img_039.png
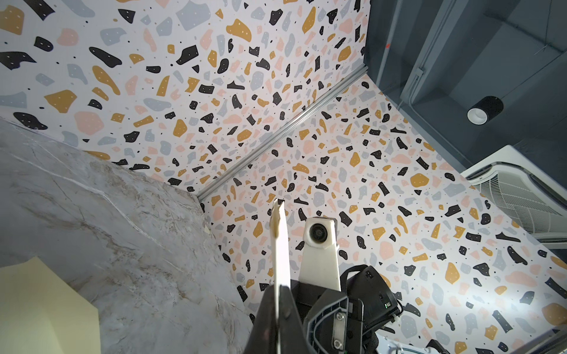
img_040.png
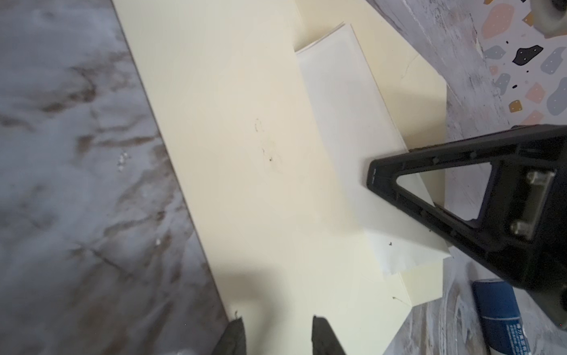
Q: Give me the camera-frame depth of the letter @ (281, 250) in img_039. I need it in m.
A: 0.095
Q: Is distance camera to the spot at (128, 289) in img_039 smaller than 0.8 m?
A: yes
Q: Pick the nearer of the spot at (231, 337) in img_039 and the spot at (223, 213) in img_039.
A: spot at (231, 337) in img_039
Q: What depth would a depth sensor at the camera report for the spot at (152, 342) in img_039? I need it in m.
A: 0.368
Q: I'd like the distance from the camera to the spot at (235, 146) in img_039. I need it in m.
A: 0.828
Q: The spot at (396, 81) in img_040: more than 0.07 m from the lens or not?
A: yes
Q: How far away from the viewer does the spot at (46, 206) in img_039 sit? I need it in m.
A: 0.345
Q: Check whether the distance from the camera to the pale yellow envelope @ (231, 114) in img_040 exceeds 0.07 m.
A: yes
